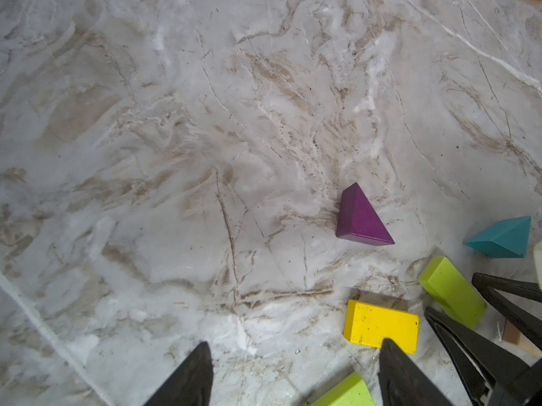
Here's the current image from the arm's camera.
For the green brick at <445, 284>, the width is 3.2 cm.
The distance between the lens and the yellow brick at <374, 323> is 19.6 cm.
